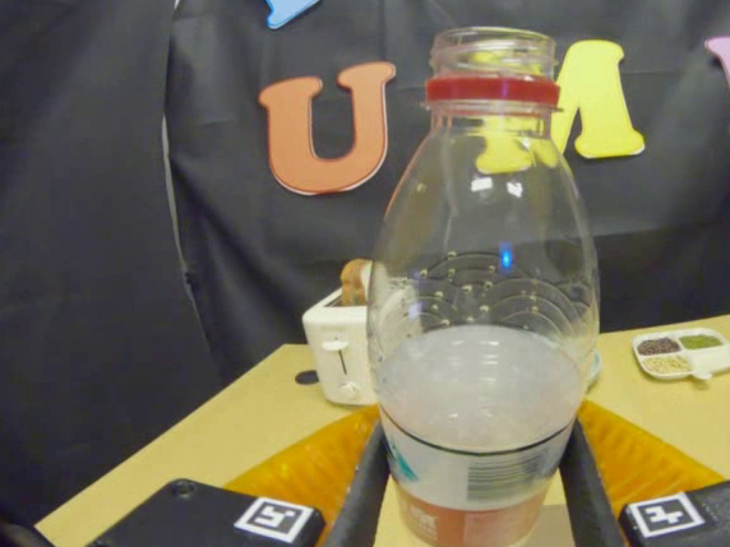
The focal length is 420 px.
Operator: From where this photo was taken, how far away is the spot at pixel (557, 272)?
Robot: 8.4 centimeters
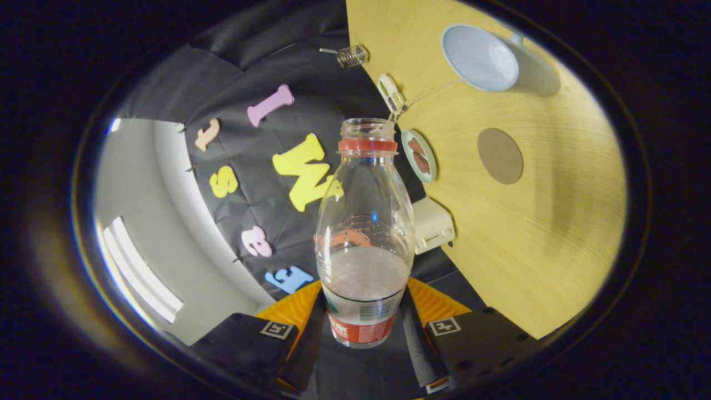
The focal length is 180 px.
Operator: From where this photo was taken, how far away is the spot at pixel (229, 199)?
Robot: 92.2 centimeters
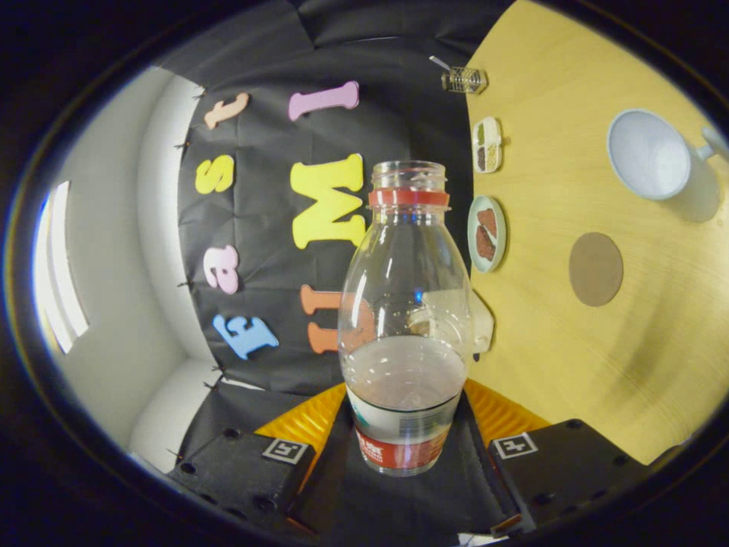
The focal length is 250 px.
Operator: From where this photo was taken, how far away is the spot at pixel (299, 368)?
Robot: 108.9 centimeters
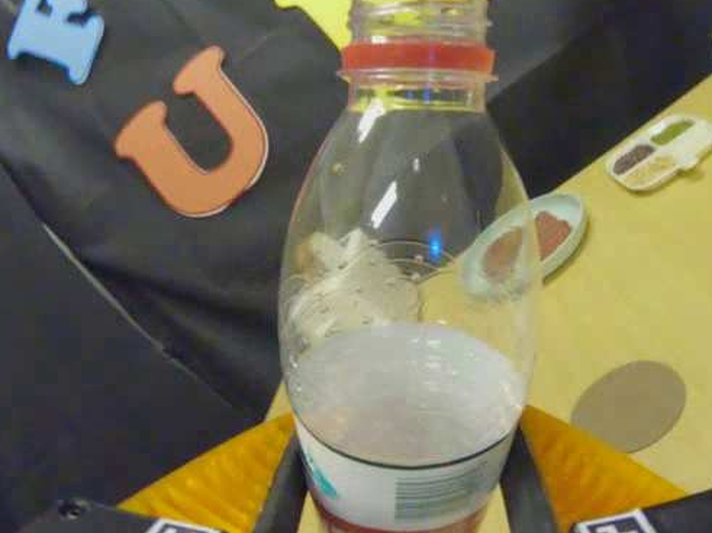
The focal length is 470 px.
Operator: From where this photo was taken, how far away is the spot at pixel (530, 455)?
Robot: 10.6 centimeters
